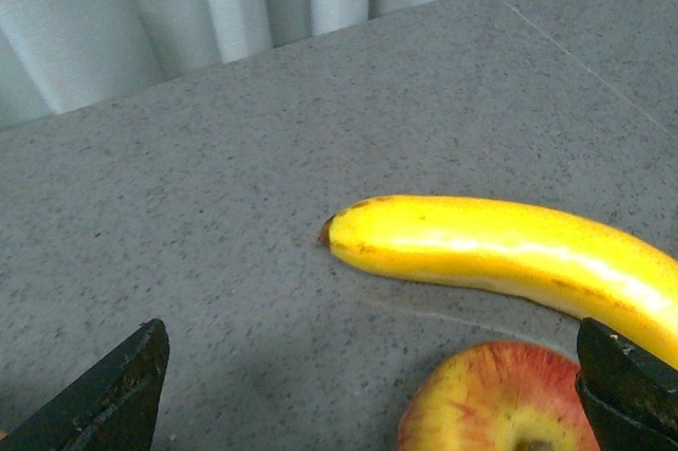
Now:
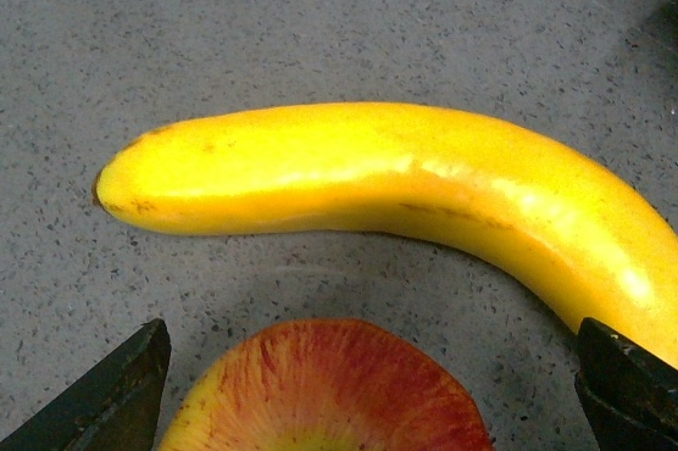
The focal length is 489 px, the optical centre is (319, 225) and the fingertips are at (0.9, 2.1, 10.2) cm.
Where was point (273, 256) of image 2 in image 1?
[439, 301]
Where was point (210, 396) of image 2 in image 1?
[463, 374]
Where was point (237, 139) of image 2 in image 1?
[442, 214]
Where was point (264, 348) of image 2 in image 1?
[493, 351]
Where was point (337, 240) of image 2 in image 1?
[486, 298]
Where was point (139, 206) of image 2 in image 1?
[363, 248]
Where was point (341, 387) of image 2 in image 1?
[547, 382]
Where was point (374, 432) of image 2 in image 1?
[568, 411]
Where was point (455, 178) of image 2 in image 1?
[597, 268]
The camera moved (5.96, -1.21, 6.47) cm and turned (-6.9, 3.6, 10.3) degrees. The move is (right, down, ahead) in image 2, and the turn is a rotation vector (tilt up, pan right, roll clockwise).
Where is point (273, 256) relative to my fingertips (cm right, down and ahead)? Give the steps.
Match in image 1: (439, 301)
Lens distortion: small
With the camera's turn undone = (439, 301) rotated by (6.9, -3.6, -10.3) degrees = (412, 222)
Shift in x = 412 - 273 = 139 px
Pixels from centre = 412 - 319 = 93 px
Depth = (focal length · move right - pixels from centre · move ahead) / shift = (489 · 5.96 - 93 · 6.47) / 139 = (2914.44 - 601.71) / 139 = 2312.73 / 139 = 16.6 cm
Right of the camera = (x - centre x) · depth / focal length = (273 - 319) · 16.6 / 489 = -1.6 cm
Down from the camera = (y - centre y) · depth / focal length = (256 - 225) · 16.6 / 489 = 1.1 cm
From the fingertips = (right, down, depth) - fingertips = (-1.6, 1.1, 16.6) - (0.9, 2.1, 10.2) = (-2.5, -1.0, 6.4) cm
Between the fingers? no
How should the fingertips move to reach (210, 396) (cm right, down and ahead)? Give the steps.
Match in image 1: (463, 374)
Lens distortion: small
With the camera's turn undone = (463, 374) rotated by (6.9, -3.6, -10.3) degrees = (445, 286)
Shift in x = 445 - 210 = 235 px
Pixels from centre = 445 - 319 = 126 px
Depth = (focal length · move right - pixels from centre · move ahead) / shift = (489 · 5.96 - 126 · 6.47) / 235 = (2914.44 - 815.22) / 235 = 2099.22 / 235 = 8.9 cm
Right of the camera = (x - centre x) · depth / focal length = (210 - 319) · 8.9 / 489 = -2.0 cm
Down from the camera = (y - centre y) · depth / focal length = (396 - 225) · 8.9 / 489 = 3.1 cm
From the fingertips = (right, down, depth) - fingertips = (-2.0, 3.1, 8.9) - (0.9, 2.1, 10.2) = (-2.9, 1.0, -1.3) cm
Between the fingers? maybe
